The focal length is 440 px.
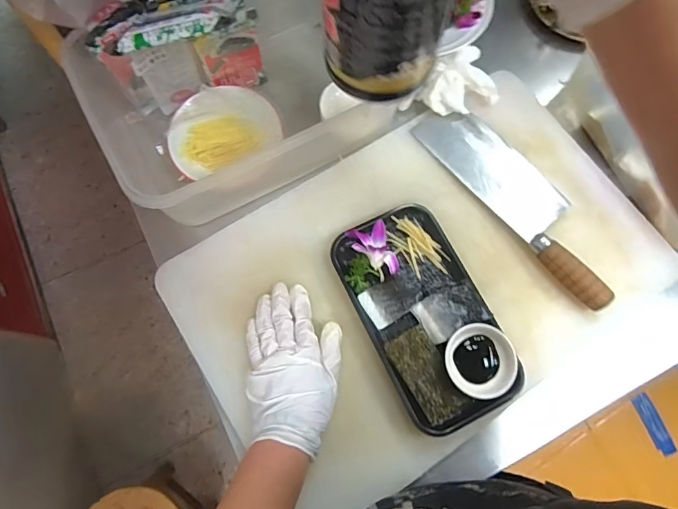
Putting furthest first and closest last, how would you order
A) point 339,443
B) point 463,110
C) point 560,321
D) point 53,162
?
point 53,162 > point 463,110 > point 560,321 > point 339,443

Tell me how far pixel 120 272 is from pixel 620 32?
1328mm

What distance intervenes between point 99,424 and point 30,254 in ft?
1.719

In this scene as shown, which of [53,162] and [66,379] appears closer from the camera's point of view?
[66,379]

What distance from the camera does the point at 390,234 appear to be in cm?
50.9

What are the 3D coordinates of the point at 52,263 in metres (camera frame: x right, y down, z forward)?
(-0.819, 0.025, 1.254)

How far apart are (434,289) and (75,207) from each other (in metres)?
1.191

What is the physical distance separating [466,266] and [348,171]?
0.609 ft

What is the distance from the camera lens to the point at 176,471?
1.136 m

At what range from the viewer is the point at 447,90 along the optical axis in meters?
0.555

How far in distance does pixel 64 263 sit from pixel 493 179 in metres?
1.213

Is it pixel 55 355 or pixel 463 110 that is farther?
pixel 55 355

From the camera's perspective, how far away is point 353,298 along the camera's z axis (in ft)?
1.586

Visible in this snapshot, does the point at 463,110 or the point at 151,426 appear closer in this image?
the point at 463,110

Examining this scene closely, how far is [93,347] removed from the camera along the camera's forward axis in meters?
1.213

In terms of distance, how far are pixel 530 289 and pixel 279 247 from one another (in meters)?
0.297

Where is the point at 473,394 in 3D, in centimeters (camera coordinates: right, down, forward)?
(13.6, 14.1, 44.1)

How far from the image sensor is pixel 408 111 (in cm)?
59.0

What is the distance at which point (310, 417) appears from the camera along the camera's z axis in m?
0.420

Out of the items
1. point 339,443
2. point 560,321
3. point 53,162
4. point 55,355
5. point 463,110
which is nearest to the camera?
point 339,443

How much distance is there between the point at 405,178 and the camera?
54.9 cm

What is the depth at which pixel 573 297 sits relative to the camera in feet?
1.629

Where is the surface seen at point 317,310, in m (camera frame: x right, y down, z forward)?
(-0.025, 0.064, 0.498)
